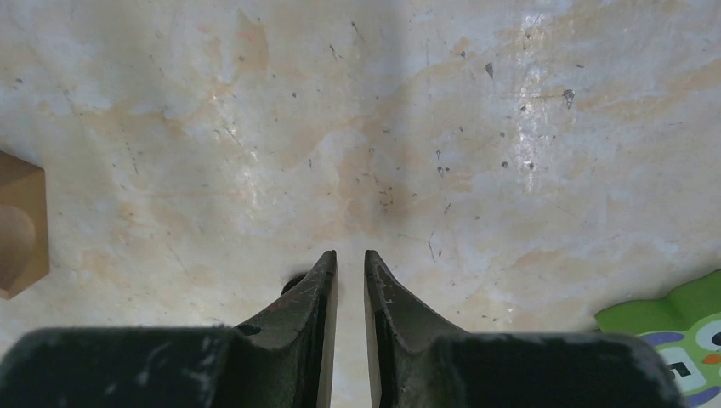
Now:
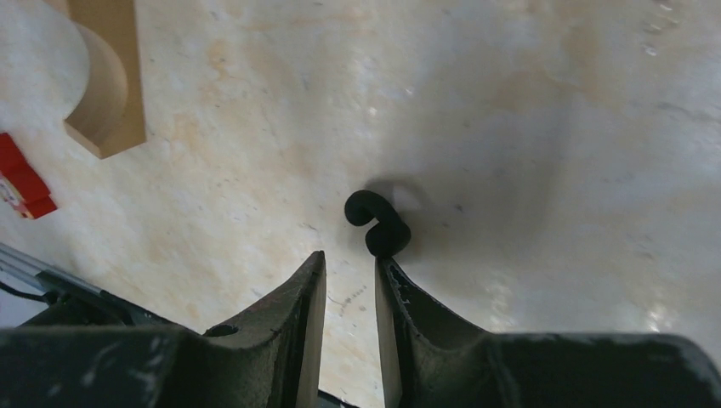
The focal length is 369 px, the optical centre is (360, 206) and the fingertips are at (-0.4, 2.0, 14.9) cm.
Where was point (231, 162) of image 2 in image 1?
[141, 281]
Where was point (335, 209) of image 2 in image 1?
[234, 305]
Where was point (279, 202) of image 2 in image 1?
[187, 305]
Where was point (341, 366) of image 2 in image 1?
out of view
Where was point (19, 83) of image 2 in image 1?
out of view
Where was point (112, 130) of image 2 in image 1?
[21, 267]
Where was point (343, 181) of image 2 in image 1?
[236, 286]
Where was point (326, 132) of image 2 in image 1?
[220, 257]
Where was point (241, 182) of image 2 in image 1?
[152, 295]
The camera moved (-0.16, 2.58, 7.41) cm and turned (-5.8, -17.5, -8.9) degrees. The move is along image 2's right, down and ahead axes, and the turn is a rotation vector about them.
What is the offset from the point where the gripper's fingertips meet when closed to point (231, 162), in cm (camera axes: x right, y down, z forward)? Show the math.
Same point in image 1: (141, 281)
Lens distortion: small
Corrected for the turn = (141, 281) rotated by (5.8, 17.5, 8.9) degrees = (270, 214)
Parallax in y = 214 - 162 = 52 px
Pixels from centre = 214 - 206 = 8 px
Depth = (focal length * move down - pixels from centre * move ahead) / parallax = (369 * 2.58 - 8 * 7.41) / 52 = (952.02 - 59.28) / 52 = 892.74 / 52 = 17.2 cm
Right of the camera = (x - centre x) * depth / focal length = (231 - 360) * 17.2 / 369 = -6.0 cm
Down from the camera = (y - centre y) * depth / focal length = (162 - 206) * 17.2 / 369 = -2.1 cm
From the fingertips = (right, down, depth) - fingertips = (-6.0, -2.1, 17.2) - (-0.4, 2.0, 14.9) = (-5.6, -4.1, 2.3) cm
Would closing now pinch that exact spot? no
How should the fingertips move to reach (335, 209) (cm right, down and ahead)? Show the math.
Same point in image 1: (234, 305)
Lens distortion: small
Corrected for the turn = (234, 305) rotated by (5.8, 17.5, 8.9) degrees = (342, 251)
Parallax in y = 251 - 209 = 42 px
Pixels from centre = 251 - 206 = 45 px
Depth = (focal length * move down - pixels from centre * move ahead) / parallax = (369 * 2.58 - 45 * 7.41) / 42 = (952.02 - 333.45) / 42 = 618.57 / 42 = 14.7 cm
Right of the camera = (x - centre x) * depth / focal length = (335 - 360) * 14.7 / 369 = -1.0 cm
Down from the camera = (y - centre y) * depth / focal length = (209 - 206) * 14.7 / 369 = 0.1 cm
From the fingertips = (right, down, depth) - fingertips = (-1.0, 0.1, 14.7) - (-0.4, 2.0, 14.9) = (-0.6, -1.9, -0.2) cm
Would closing now pinch that exact spot? maybe
